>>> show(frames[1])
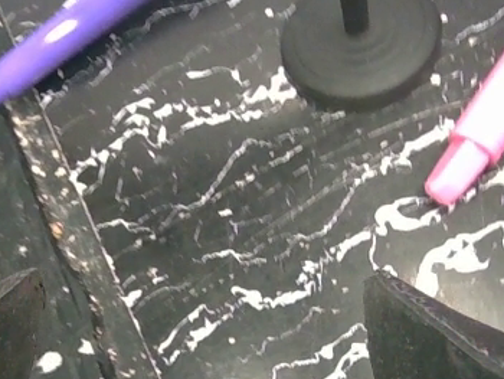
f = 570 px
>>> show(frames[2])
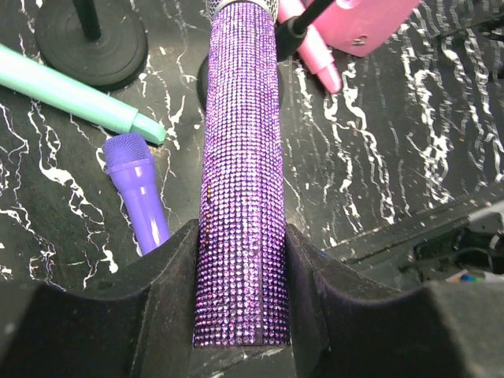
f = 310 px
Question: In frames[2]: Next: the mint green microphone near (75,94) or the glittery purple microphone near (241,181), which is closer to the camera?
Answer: glittery purple microphone

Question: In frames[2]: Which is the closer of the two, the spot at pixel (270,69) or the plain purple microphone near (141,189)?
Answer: spot at pixel (270,69)

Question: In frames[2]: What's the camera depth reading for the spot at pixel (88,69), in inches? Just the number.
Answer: 12.4

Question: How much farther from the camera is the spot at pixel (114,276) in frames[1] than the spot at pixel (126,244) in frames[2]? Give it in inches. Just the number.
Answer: 2.0

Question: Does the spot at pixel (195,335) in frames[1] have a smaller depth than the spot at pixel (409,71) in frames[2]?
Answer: Yes

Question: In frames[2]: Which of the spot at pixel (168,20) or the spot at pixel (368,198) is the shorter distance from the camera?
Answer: spot at pixel (168,20)

